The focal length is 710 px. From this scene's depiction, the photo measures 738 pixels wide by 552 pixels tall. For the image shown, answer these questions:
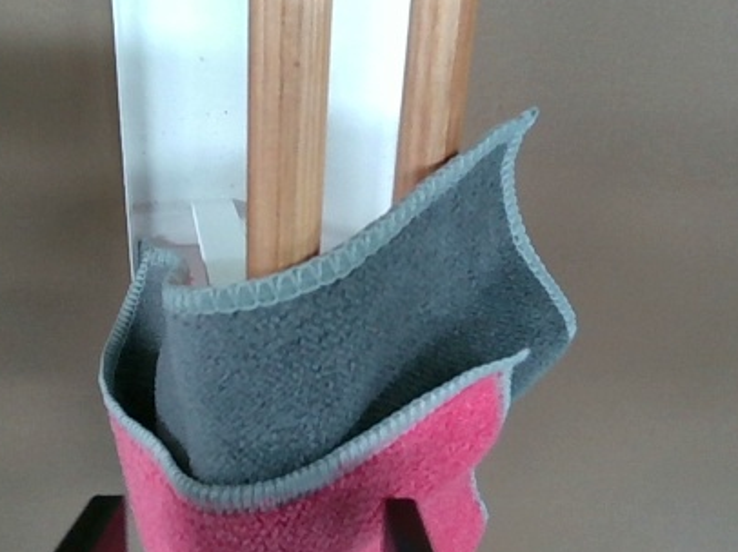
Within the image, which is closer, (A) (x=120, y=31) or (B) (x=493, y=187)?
(B) (x=493, y=187)

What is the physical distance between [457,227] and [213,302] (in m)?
0.06

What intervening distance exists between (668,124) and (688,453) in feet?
0.63

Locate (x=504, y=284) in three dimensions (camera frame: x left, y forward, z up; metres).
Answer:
(-0.033, 0.178, -0.002)

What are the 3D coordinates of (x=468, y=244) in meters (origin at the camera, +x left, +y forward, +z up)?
(-0.024, 0.174, 0.008)

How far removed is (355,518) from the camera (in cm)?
15.6

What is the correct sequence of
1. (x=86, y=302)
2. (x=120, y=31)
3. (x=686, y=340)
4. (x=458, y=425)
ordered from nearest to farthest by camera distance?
1. (x=458, y=425)
2. (x=120, y=31)
3. (x=86, y=302)
4. (x=686, y=340)

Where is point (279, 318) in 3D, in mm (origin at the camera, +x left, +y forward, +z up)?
(17, 134, -8)

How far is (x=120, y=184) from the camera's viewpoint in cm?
24.5

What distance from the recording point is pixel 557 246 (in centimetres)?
31.5

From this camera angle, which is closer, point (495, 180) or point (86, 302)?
point (495, 180)

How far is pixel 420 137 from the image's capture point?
0.16 meters

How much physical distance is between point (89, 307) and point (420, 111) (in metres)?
0.16

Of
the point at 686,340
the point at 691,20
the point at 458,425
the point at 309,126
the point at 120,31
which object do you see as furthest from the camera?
the point at 686,340

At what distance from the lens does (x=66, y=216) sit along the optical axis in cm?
24.4

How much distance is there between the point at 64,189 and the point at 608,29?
0.698 ft

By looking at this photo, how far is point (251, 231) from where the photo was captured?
0.437 ft

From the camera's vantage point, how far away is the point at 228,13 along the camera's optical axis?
0.748 feet

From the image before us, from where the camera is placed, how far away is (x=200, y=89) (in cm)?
23.5

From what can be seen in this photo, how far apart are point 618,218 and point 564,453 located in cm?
12.9

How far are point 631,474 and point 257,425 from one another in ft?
1.02

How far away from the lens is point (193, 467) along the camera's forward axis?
0.15m

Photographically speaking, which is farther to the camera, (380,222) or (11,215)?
(11,215)
